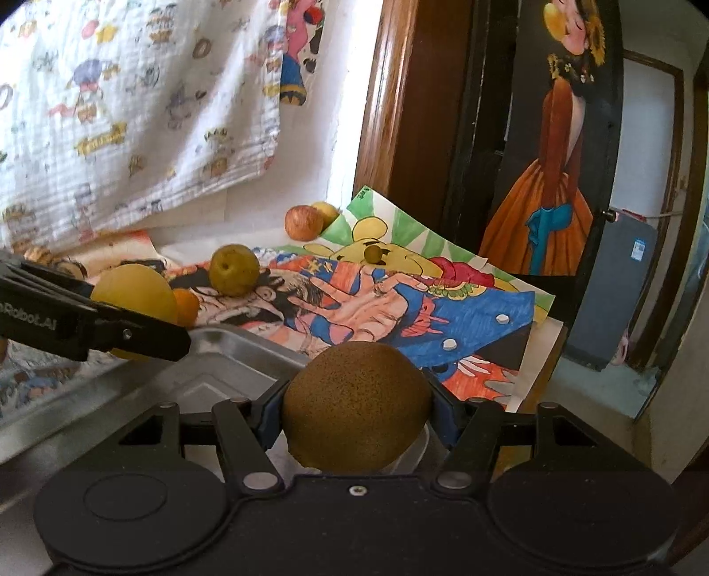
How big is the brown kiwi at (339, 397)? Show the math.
Actual size ≈ 4.7 cm
Edges: (306, 365), (400, 456)
Size in pixels = √((400 - 306)² + (456 - 365)²) = 131 px
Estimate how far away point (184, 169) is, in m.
0.387
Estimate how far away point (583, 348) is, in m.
1.486
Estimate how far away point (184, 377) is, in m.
0.196
